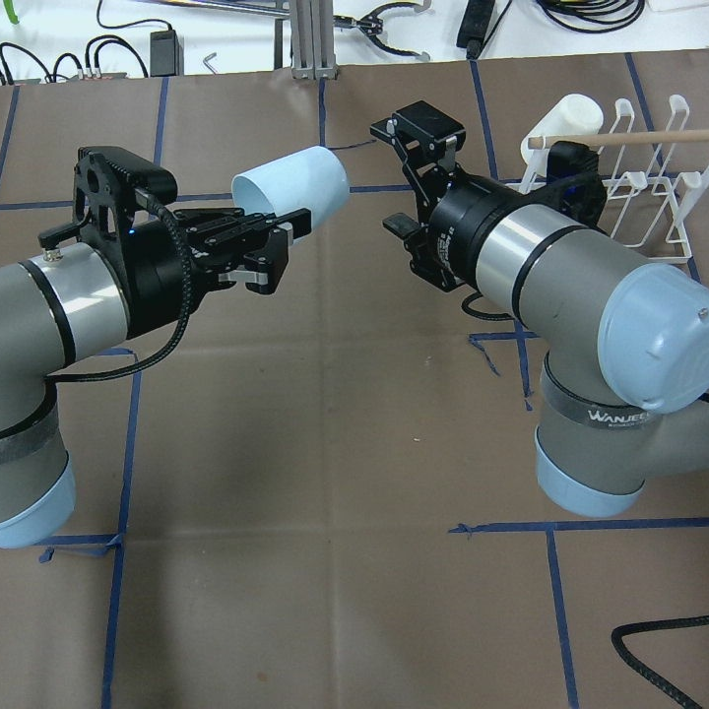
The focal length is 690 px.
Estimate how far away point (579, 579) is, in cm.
75.0
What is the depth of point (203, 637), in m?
0.747
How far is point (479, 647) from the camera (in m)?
0.729
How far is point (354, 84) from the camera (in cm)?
106.0
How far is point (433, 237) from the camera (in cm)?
51.1
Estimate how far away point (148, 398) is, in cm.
86.9
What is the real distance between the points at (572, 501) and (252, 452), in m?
0.432
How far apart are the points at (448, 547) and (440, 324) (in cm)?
28.1
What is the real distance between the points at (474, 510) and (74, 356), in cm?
51.3
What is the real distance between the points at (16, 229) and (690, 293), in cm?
89.0
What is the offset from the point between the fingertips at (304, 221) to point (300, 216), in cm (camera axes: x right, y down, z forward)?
-0.3, -0.1, -1.4
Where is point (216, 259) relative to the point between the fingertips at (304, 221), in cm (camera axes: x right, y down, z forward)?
-6.4, 4.4, -8.1
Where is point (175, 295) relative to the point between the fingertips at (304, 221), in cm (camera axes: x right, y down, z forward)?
-8.9, 7.2, -10.4
